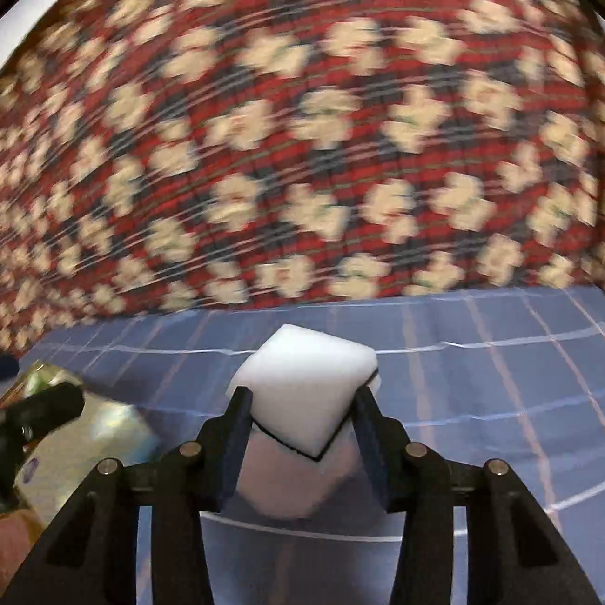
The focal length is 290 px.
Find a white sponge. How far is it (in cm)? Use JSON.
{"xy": [303, 377], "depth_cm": 11.8}
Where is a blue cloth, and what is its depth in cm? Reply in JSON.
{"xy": [477, 393], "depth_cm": 20.5}
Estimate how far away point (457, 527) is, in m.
0.120
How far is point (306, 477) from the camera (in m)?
0.178
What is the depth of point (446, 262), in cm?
33.1
